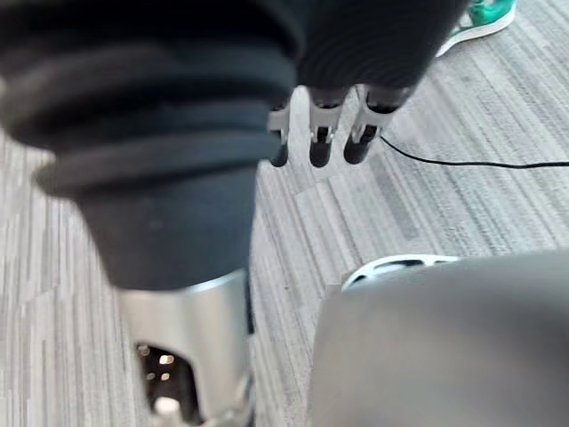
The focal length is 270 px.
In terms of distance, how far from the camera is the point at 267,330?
630mm

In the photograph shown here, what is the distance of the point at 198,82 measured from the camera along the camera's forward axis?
0.167 ft

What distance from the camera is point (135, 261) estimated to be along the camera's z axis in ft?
0.30

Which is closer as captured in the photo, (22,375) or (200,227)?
(200,227)

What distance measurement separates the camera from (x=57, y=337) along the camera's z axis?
3.103 ft

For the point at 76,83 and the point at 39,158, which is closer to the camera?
the point at 76,83

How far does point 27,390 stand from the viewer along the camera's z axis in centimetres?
94.6

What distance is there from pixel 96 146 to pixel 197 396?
89mm

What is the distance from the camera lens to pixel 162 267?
9.1 cm

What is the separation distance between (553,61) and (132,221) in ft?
2.74

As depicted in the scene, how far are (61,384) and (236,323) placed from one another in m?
1.16

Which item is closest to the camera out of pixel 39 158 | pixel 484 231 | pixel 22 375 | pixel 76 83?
pixel 76 83

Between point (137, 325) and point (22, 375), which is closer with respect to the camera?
point (137, 325)

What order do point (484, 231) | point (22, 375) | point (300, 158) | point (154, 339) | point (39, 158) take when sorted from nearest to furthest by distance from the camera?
point (154, 339) → point (484, 231) → point (300, 158) → point (22, 375) → point (39, 158)

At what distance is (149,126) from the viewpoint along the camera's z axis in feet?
0.24

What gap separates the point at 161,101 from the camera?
0.233 feet

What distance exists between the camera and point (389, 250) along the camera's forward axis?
22.31 inches

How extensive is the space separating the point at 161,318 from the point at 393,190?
597mm

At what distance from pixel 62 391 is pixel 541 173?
142.6cm

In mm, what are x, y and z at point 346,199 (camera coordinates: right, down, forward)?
(164, -60, 637)

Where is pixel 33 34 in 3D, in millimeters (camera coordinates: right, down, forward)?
(-62, -48, 65)

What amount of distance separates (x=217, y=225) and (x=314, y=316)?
1.814 feet

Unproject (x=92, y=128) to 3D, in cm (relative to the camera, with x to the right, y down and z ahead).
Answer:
(-5.2, -2.7, 7.4)
